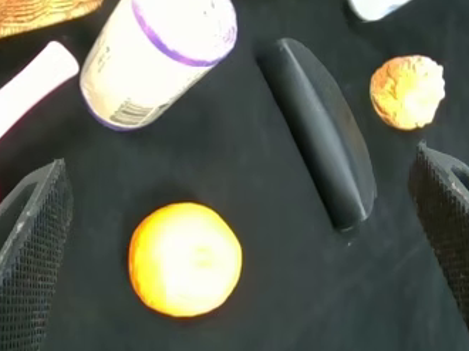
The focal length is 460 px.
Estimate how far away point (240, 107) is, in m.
0.39
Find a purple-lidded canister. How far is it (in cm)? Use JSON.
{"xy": [169, 31], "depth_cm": 24.3}
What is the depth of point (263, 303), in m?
0.35
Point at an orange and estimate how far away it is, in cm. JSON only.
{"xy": [185, 245], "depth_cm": 28.4}
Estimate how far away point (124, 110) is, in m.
0.30
